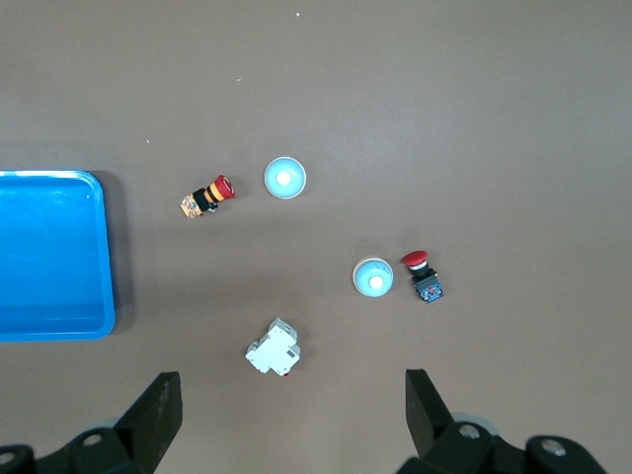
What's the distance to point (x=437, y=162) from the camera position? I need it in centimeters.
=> 59.5 cm
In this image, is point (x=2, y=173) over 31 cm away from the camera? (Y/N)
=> Y
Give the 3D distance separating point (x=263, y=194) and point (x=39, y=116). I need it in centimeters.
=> 35.4 cm
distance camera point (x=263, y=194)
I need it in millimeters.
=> 597 mm
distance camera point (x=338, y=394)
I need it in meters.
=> 0.652 m
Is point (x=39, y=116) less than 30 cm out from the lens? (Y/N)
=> N
